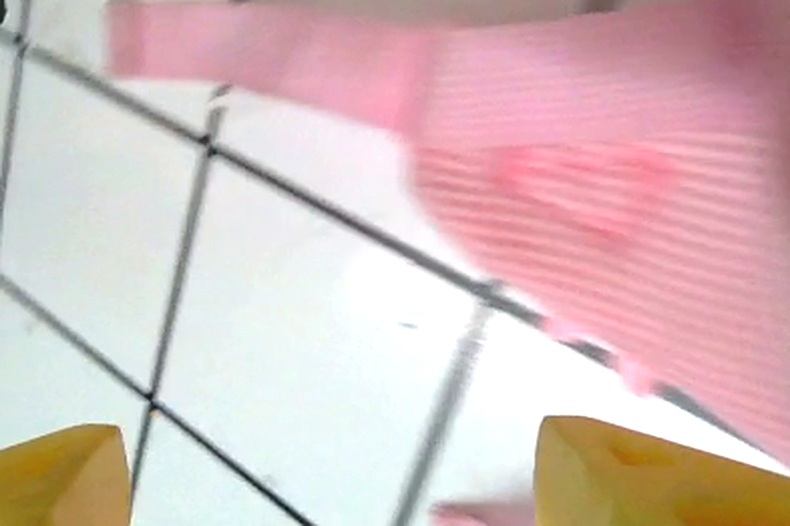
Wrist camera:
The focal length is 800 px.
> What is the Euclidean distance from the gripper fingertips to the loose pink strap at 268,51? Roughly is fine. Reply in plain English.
The fingertips are 6 in from the loose pink strap at 268,51.
